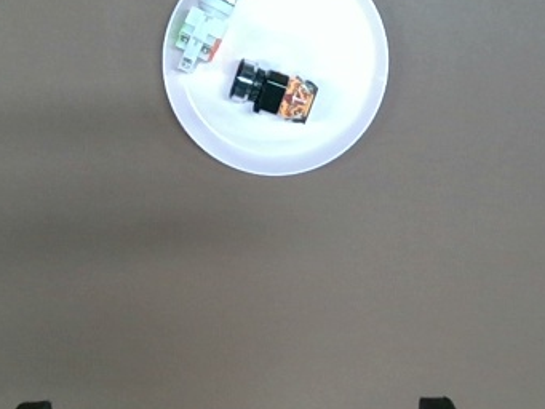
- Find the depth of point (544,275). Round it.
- That's 57 cm.
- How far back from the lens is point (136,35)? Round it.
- Somewhere near 51 cm.
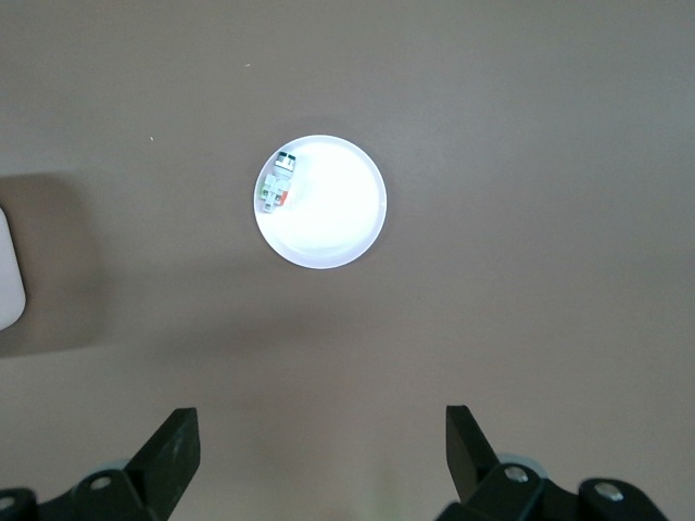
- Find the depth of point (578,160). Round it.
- That's 60 cm.
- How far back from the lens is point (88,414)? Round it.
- Somewhere near 64 cm.
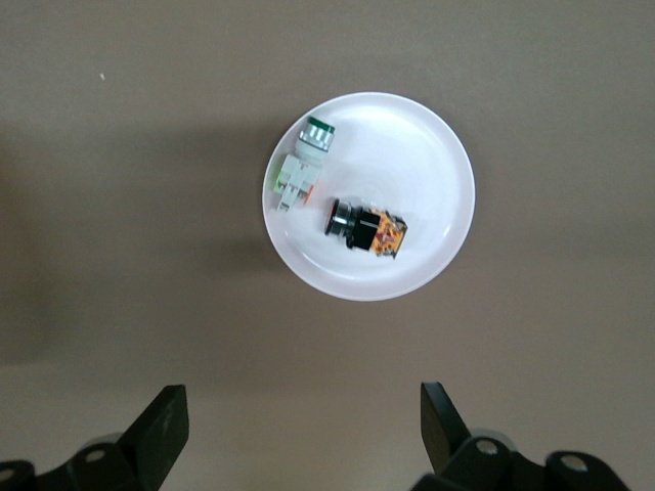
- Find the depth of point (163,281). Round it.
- That's 40 cm.
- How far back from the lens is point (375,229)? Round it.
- Somewhere near 34 cm.
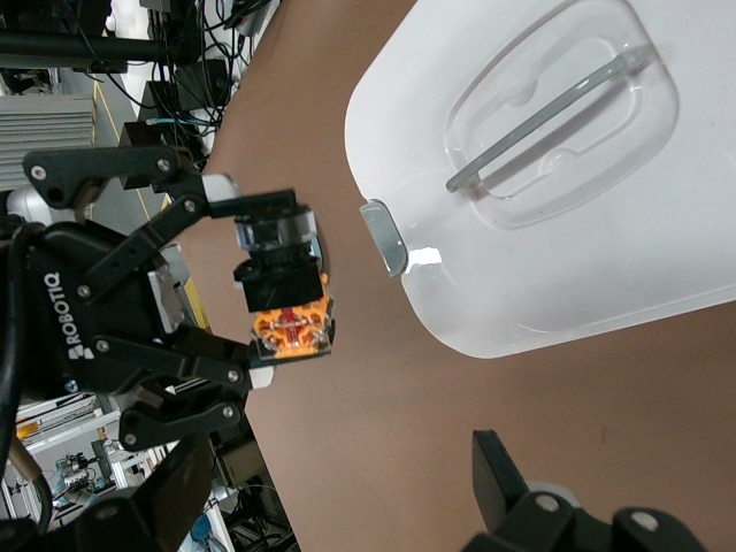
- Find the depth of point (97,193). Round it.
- That's 21 cm.
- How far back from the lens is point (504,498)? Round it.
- Somewhere near 11 cm.
